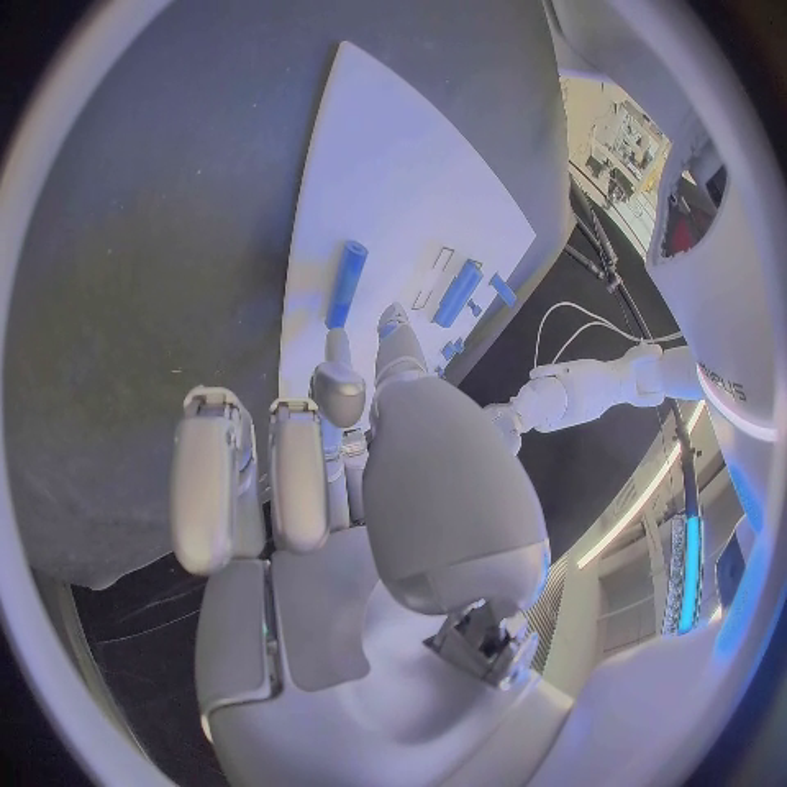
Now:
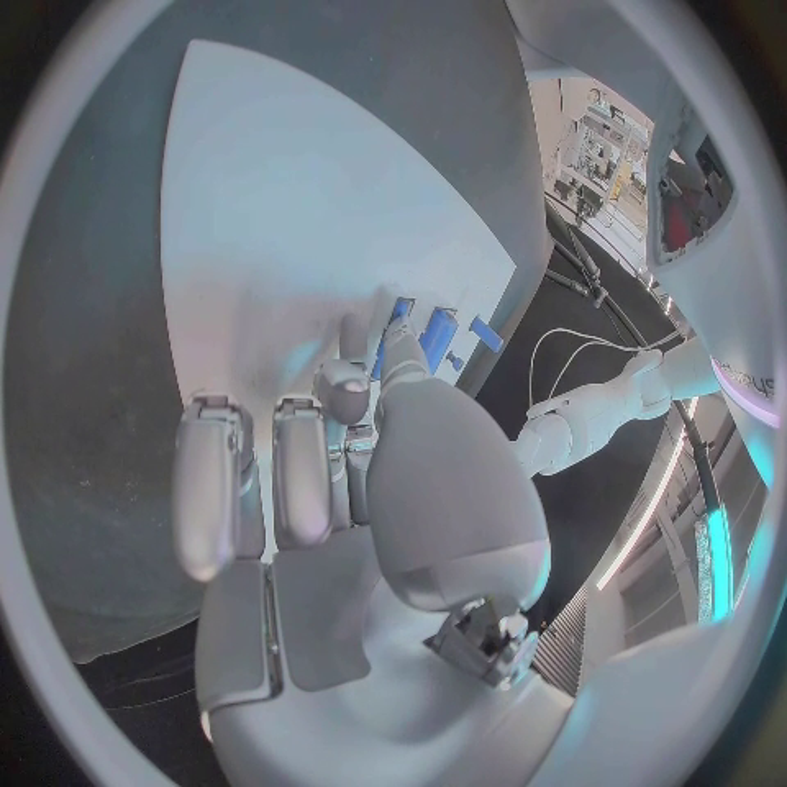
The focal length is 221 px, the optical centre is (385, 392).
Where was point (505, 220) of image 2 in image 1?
[530, 196]
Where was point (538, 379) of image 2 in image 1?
[545, 343]
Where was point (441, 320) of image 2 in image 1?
[471, 270]
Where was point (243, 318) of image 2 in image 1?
[343, 240]
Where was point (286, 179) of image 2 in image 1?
[388, 151]
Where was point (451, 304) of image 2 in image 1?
[478, 258]
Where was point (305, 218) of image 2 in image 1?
[394, 179]
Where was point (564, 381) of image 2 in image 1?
[569, 351]
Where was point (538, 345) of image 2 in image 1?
[548, 313]
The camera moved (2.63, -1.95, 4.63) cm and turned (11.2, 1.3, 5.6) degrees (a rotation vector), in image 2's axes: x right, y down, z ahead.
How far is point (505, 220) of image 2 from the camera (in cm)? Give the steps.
Same point in image 1: (530, 196)
Lens distortion: too large to triangulate
Depth by eye ≈ 19.1 cm
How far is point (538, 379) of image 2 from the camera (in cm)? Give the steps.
Same point in image 1: (545, 343)
Lens distortion: too large to triangulate
Depth by eye ≈ 60.6 cm
